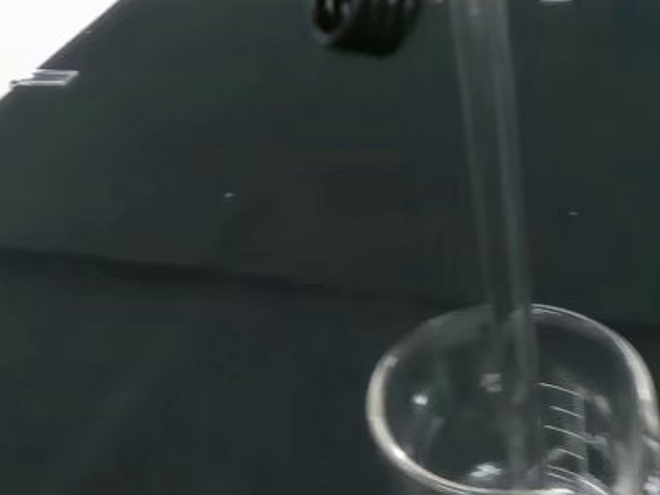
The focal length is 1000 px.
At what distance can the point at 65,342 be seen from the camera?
45.5 centimetres

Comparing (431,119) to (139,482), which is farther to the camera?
(431,119)

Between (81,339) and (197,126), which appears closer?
(81,339)

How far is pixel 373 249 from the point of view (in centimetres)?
47.0

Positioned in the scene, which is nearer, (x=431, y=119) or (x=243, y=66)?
(x=431, y=119)

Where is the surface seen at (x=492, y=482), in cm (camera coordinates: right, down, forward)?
(4.8, 7.0, 30.0)

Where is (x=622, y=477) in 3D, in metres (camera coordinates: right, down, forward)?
(0.067, 0.053, 0.235)

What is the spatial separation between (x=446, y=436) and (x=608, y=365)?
5.1cm

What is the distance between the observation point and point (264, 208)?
51.5cm

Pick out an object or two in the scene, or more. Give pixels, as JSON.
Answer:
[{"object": "rod", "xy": [495, 190]}]

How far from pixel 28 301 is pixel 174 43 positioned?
28.1cm

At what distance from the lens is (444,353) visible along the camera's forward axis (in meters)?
0.276

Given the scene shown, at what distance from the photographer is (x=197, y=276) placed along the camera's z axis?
47.8 cm

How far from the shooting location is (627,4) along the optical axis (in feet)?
2.048

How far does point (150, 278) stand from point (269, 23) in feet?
0.929

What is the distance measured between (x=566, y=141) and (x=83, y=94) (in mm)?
325

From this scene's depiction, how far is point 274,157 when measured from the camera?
0.556 meters

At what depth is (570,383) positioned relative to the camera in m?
0.276
